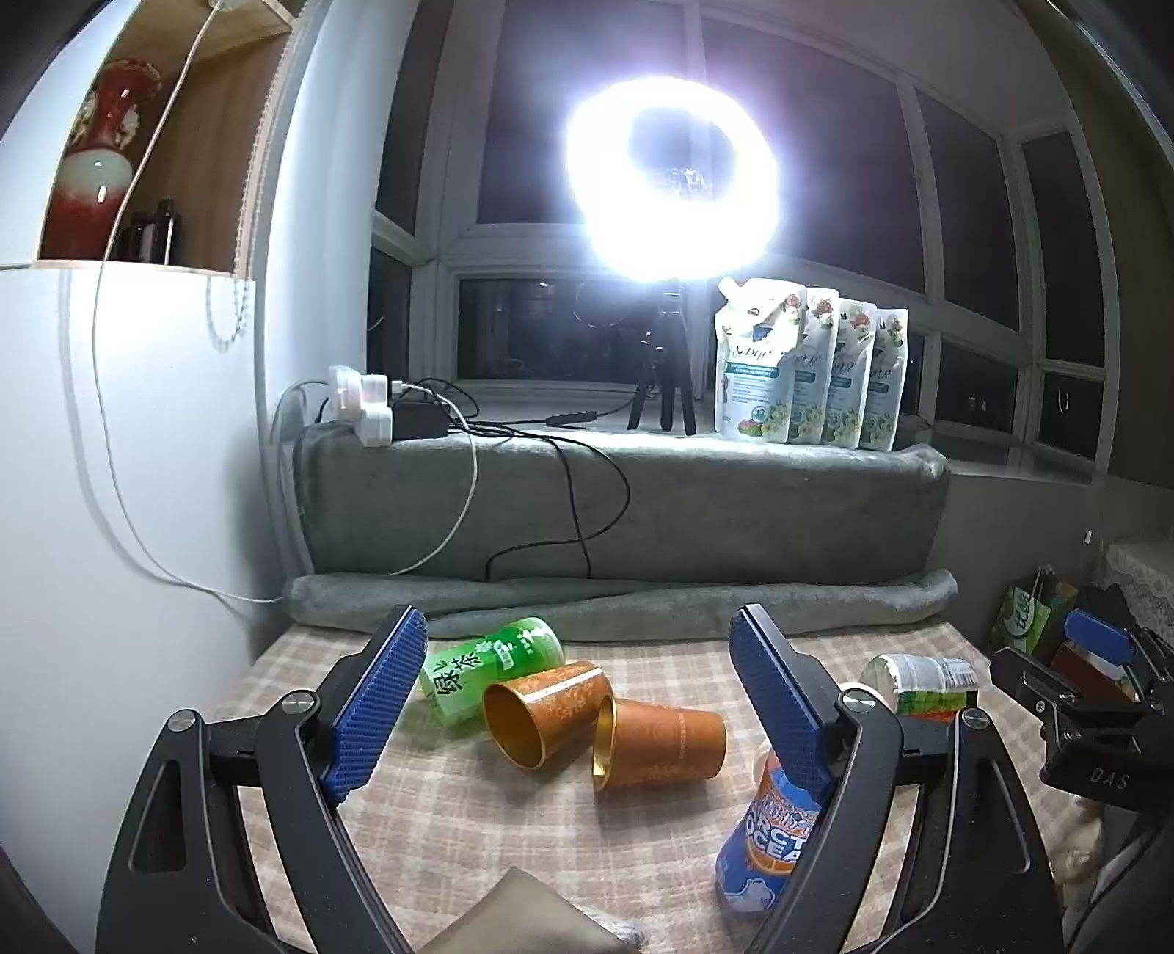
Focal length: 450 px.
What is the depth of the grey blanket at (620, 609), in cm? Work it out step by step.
Real span ≈ 6.3 cm
Opposite edges: (620, 580), (621, 640)
Apparent span = √((621 − 620)² + (640 − 580)²) = 60 px
Depth = focal length × real span ÷ apparent span = 450 × 6.3 ÷ 60 = 47.2 cm
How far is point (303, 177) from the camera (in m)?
0.398
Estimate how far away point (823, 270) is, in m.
1.066
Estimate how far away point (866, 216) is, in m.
1.026
